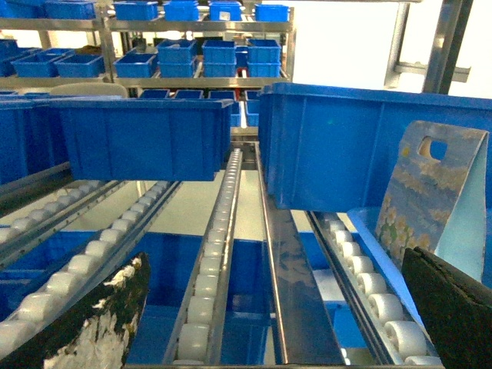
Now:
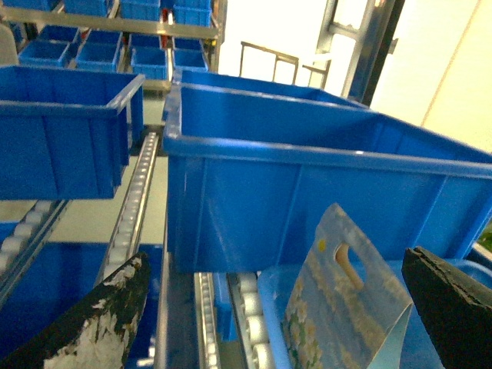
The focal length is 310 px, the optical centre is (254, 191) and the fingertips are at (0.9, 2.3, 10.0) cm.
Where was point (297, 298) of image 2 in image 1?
[386, 210]
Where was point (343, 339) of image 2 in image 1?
[432, 204]
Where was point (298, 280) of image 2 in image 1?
[386, 196]
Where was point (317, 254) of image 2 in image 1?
[401, 161]
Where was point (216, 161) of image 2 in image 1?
[311, 101]
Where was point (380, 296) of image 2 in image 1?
[460, 147]
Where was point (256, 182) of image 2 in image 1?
[344, 121]
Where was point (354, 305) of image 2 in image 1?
[439, 172]
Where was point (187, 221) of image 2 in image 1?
[287, 157]
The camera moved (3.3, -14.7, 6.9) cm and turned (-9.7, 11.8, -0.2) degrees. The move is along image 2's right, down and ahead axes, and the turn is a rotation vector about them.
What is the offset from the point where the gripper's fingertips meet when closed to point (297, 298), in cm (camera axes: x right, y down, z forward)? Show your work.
Same point in image 1: (386, 210)
Lens distortion: small
With the camera's turn undone = (386, 210) rotated by (9.7, -11.8, 0.2) degrees = (316, 158)
Disparity in y = 158 - 298 = -140 px
Pixels from centre = 158 - 191 = -33 px
Depth = (focal length * move down - pixels from centre * move ahead) / disparity = (310 * (-14.7) - (-33) * 6.9) / (-140) = (-4557 - (-227.7)) / (-140) = -4329.3 / (-140) = 30.9 cm
Right of the camera ≈ 4.4 cm
Down from the camera ≈ 10.8 cm
From the fingertips = (right, down, depth) - fingertips = (4.4, 10.8, 30.9) - (0.9, 2.3, 10.0) = (3.5, 8.5, 20.9) cm
Between the fingers? no
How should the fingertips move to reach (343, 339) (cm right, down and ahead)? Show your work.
Same point in image 1: (432, 204)
Lens distortion: small
With the camera's turn undone = (432, 204) rotated by (9.7, -11.8, 0.2) degrees = (356, 153)
Disparity in y = 153 - 339 = -186 px
Pixels from centre = 153 - 191 = -38 px
Depth = (focal length * move down - pixels from centre * move ahead) / disparity = (310 * (-14.7) - (-38) * 6.9) / (-186) = (-4557 - (-262.2)) / (-186) = -4294.8 / (-186) = 23.1 cm
Right of the camera = (x - centre x) * depth / focal length = (343 - 254) * 23.1 / 310 = 6.6 cm
Down from the camera = (y - centre y) * depth / focal length = (339 - 191) * 23.1 / 310 = 11.0 cm
From the fingertips = (right, down, depth) - fingertips = (6.6, 11.0, 23.1) - (0.9, 2.3, 10.0) = (5.7, 8.7, 13.1) cm
Between the fingers? no
